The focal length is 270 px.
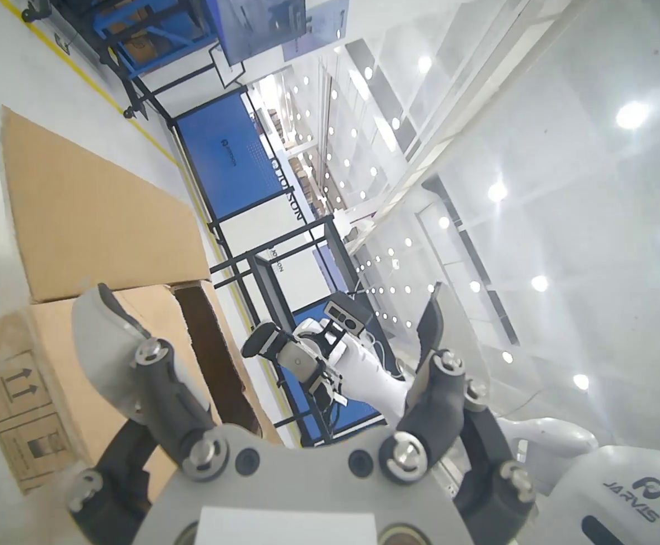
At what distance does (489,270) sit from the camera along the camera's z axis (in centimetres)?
470.4

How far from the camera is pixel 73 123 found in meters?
1.360

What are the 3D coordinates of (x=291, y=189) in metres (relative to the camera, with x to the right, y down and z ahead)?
(-0.463, -0.997, 3.170)

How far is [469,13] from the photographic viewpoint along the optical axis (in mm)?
3643

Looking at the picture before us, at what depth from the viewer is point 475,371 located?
0.088 m

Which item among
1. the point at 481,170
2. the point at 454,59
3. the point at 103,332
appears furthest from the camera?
the point at 481,170

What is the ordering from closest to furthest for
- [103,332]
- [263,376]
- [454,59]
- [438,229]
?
[103,332] → [263,376] → [454,59] → [438,229]

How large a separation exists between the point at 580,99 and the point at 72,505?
5215 mm

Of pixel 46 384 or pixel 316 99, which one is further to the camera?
pixel 316 99

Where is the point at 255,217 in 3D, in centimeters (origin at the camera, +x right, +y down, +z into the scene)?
(-89.9, -65.9, 314.5)

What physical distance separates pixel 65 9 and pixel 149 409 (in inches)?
105.88

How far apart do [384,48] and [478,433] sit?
17.434 feet

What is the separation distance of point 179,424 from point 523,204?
533.1cm

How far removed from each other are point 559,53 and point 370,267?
14.757 feet

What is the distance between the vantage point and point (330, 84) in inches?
178.49

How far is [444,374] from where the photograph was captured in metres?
0.079

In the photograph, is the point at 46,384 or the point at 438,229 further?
the point at 438,229

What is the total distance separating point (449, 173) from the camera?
4918 mm

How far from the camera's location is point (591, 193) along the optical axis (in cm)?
346.1

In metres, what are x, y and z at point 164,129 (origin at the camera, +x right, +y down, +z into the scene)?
(-1.930, -1.677, 2.886)

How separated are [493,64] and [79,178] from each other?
5.276 m

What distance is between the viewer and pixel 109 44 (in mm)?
1773

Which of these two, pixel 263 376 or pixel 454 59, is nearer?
pixel 263 376
